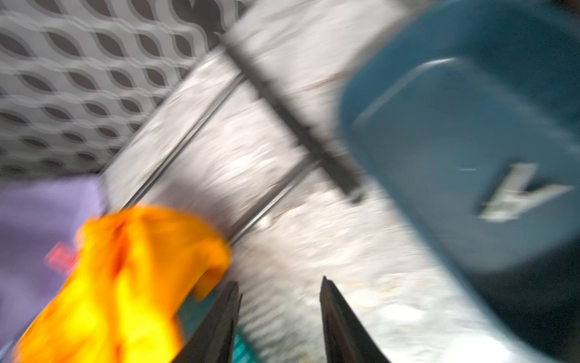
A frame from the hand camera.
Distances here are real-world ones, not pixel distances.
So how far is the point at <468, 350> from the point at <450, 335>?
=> Around 1.5 cm.
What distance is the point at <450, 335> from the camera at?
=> About 18.5 cm from the camera.
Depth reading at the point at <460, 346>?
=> About 18.2 cm.
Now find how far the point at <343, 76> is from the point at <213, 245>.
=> Close to 26.0 cm.
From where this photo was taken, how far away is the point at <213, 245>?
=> Estimated at 24.0 cm.
